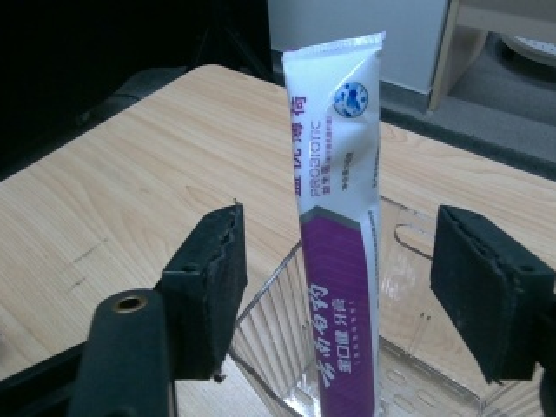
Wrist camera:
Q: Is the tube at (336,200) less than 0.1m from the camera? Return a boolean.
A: False
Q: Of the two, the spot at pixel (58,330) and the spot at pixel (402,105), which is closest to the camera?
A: I'd say the spot at pixel (58,330).
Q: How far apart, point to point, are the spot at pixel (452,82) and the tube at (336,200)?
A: Around 1.509m, point to point.
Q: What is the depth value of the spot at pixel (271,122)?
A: Estimated at 0.405m.
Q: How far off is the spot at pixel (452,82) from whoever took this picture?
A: It's roughly 1.413m from the lens.
